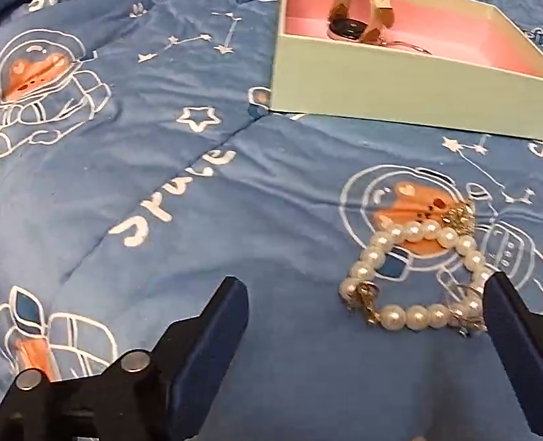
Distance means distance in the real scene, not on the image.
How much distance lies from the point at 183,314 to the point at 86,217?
0.203ft

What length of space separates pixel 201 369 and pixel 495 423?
0.351 feet

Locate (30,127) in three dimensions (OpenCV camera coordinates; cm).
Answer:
(-13.4, -4.4, 18.9)

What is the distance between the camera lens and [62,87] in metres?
0.211

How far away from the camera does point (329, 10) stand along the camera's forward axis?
1.038 feet

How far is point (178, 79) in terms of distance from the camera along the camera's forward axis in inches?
9.21

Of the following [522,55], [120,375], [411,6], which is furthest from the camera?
[411,6]

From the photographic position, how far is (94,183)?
0.173m

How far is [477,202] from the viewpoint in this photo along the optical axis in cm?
19.4

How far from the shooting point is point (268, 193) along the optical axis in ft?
0.604

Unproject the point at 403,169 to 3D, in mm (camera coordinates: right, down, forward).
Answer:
(69, -27, 205)

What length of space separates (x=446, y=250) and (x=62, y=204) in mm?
175

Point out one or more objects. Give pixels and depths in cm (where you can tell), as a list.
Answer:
- pale green box [416,98]: 22.0 cm
- pearl bracelet [420,277]
- watch [360,15]
- blue quilt [118,151]: 18.8 cm

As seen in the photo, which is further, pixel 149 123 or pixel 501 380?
pixel 149 123

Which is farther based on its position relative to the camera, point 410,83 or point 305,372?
point 410,83

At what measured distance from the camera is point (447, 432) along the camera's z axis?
4.65 inches

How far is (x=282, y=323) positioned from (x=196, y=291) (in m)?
0.033

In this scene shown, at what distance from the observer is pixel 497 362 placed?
0.135 m
